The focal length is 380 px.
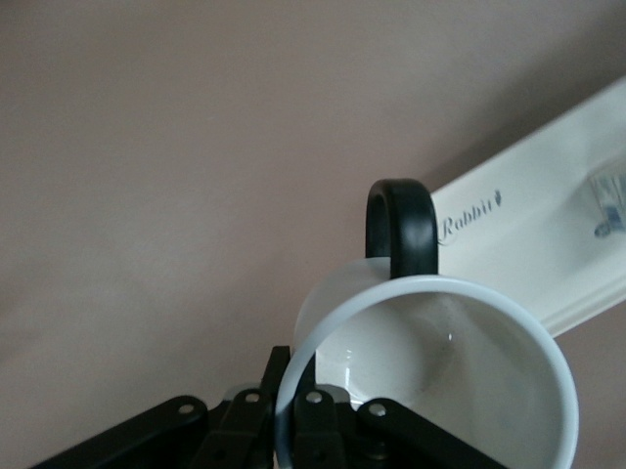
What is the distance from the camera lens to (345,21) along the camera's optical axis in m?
0.391

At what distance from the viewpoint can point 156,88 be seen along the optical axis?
40.1cm

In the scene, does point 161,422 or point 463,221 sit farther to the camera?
point 463,221

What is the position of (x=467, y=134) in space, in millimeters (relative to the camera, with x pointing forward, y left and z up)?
(411, -164, 114)

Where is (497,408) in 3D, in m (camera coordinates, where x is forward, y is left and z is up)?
(0.168, -0.081, -0.076)

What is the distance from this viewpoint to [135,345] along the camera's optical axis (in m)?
0.449

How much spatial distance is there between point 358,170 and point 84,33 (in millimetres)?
321

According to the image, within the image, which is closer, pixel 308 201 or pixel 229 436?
pixel 229 436

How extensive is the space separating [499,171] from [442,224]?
84 mm

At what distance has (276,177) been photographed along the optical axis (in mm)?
418

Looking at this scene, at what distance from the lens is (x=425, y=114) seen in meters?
0.407

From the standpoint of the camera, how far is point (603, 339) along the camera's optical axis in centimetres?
45.0

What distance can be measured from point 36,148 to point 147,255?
16.5 cm

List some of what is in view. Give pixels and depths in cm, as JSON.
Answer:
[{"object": "white cup", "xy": [440, 380], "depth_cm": 20.5}]

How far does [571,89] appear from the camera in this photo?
1.325 ft

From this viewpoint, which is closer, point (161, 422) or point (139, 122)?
point (161, 422)

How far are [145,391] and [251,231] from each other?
240 mm

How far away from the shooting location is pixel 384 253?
0.608 ft
